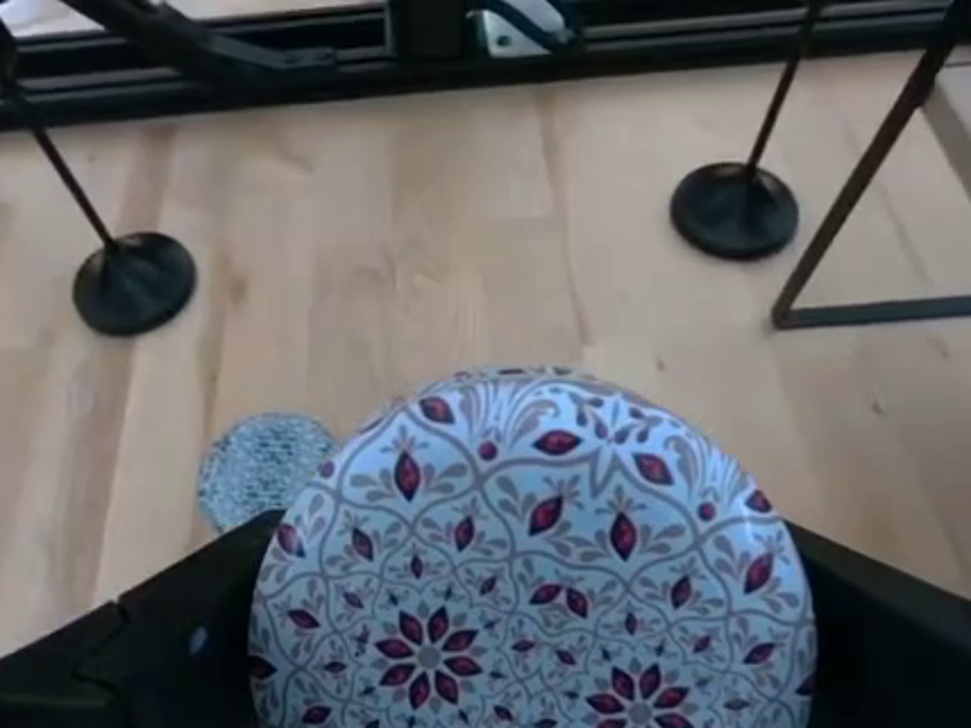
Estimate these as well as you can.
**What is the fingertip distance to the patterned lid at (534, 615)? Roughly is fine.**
The patterned lid at (534, 615) is 3 cm away.

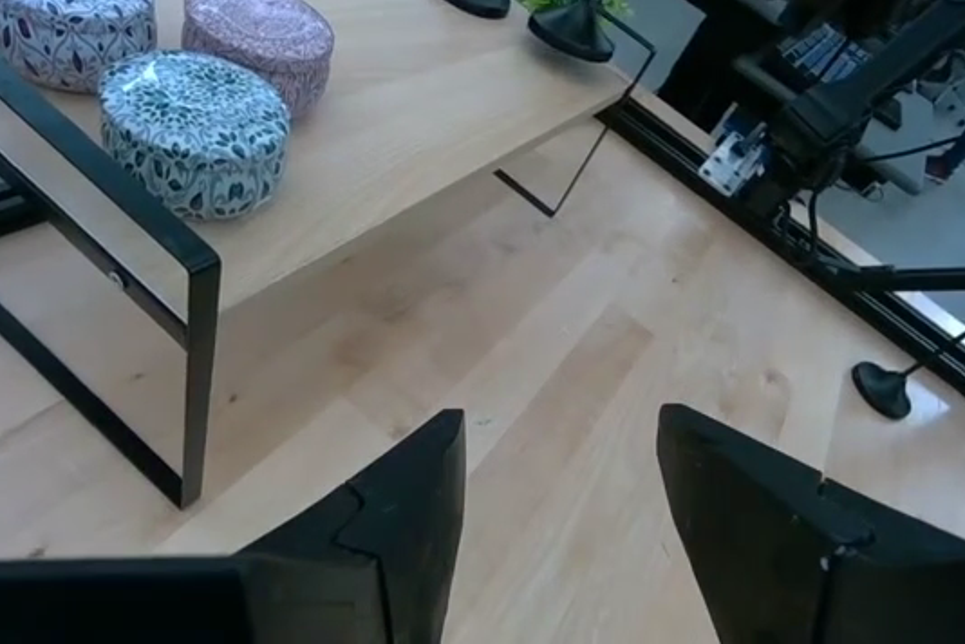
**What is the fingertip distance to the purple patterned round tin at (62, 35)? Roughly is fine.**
The purple patterned round tin at (62, 35) is 24 cm away.

